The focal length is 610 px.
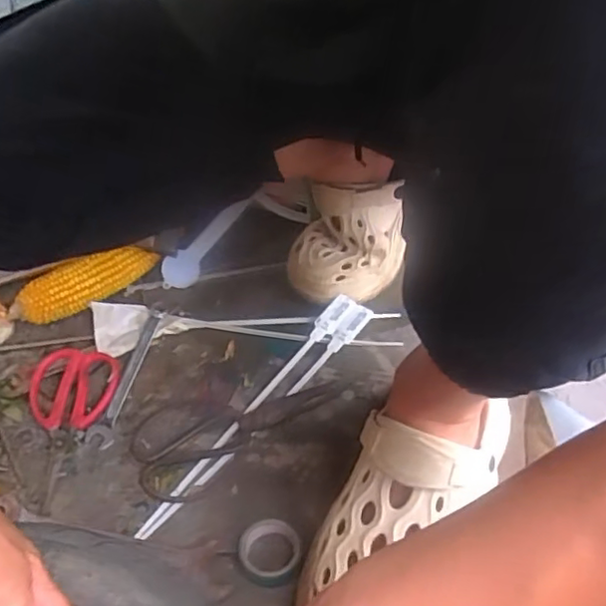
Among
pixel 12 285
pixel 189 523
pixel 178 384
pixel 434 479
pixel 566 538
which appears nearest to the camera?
pixel 566 538

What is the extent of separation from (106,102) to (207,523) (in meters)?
0.339

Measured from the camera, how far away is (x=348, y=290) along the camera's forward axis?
0.655m

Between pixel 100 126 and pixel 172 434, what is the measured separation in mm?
277

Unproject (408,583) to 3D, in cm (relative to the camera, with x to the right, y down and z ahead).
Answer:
(4.2, 11.3, 24.6)

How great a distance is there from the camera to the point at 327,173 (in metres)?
0.640

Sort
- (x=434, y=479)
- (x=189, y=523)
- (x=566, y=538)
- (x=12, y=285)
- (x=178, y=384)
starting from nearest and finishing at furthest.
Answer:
(x=566, y=538) → (x=434, y=479) → (x=189, y=523) → (x=178, y=384) → (x=12, y=285)

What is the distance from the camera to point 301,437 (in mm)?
559

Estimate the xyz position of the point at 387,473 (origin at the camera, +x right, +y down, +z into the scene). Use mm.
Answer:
(61, 124, 443)

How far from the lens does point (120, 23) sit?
463mm

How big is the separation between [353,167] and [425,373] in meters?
0.278

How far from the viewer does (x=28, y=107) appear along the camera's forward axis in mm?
440

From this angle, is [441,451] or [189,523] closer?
[441,451]

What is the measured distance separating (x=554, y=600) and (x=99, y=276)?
553 millimetres

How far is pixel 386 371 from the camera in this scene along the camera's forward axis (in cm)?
61.3

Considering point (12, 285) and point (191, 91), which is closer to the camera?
point (191, 91)

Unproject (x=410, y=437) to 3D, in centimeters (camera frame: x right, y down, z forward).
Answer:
(7.7, 9.6, 44.0)

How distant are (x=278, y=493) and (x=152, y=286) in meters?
0.291

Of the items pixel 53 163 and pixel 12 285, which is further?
pixel 12 285

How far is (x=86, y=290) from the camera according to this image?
0.652 metres

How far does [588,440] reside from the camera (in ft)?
0.790

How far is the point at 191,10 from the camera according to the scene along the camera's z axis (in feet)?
1.500

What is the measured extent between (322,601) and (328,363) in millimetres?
346
